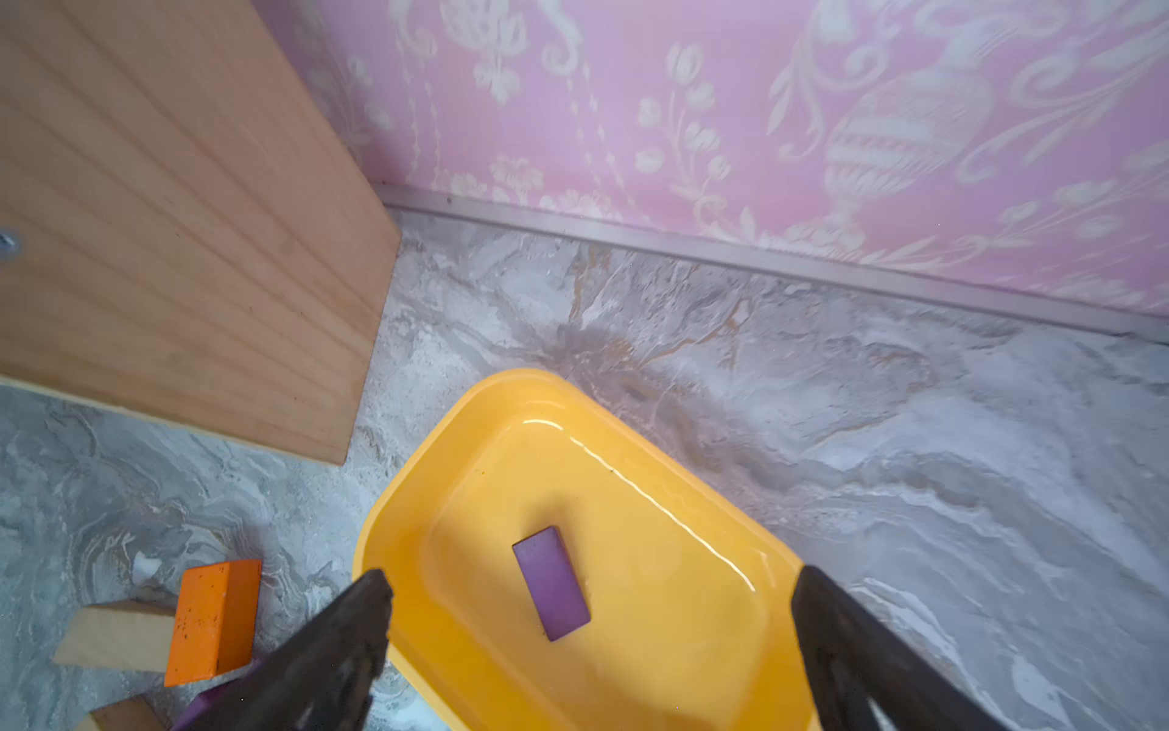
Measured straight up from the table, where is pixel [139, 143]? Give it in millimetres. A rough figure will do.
Roughly 194 millimetres.
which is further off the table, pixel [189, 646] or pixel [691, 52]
Pixel [691, 52].
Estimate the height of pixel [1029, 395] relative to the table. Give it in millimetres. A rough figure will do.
Roughly 0 millimetres.
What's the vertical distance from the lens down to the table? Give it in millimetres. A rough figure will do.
Roughly 311 millimetres.
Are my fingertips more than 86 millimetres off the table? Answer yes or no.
Yes.
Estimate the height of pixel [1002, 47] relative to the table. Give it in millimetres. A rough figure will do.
Roughly 164 millimetres.
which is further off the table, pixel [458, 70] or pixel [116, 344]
Pixel [116, 344].
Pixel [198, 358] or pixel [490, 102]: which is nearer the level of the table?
Pixel [490, 102].
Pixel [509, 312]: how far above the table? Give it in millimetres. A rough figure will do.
Roughly 0 millimetres.
